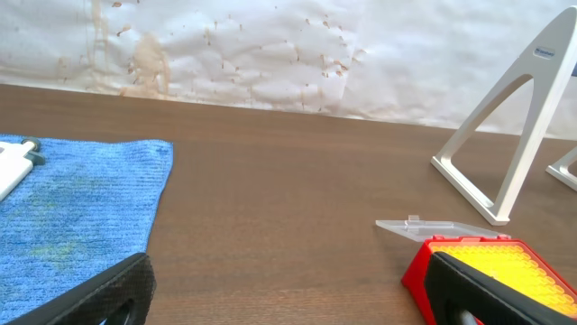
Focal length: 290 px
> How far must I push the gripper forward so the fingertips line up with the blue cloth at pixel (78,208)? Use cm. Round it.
17 centimeters
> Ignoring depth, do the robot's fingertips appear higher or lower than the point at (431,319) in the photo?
higher
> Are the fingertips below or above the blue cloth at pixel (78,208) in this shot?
below
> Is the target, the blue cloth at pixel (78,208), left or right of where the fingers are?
left
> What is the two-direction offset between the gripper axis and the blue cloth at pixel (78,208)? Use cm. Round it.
23 centimeters left, then 11 centimeters down
